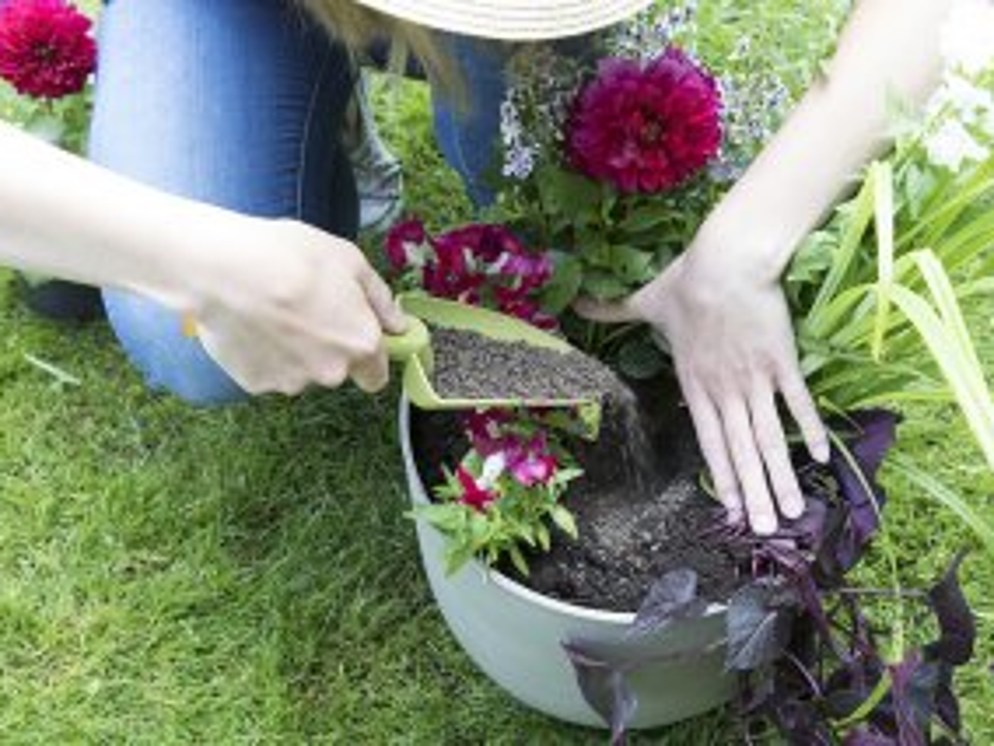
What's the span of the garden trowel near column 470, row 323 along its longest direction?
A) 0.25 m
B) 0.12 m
A
